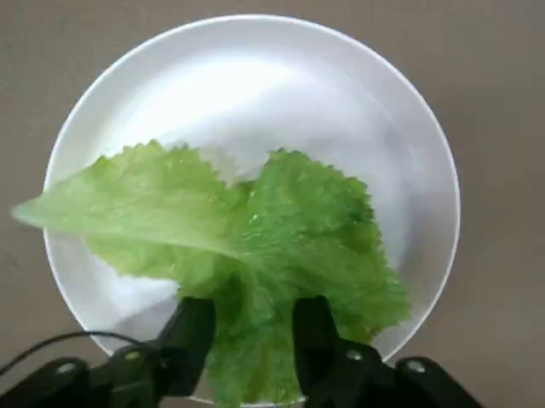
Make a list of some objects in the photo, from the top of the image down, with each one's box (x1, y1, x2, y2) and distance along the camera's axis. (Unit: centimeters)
1. white plate: [44, 15, 460, 359]; 14.2 cm
2. green lettuce leaf: [14, 142, 410, 407]; 14.9 cm

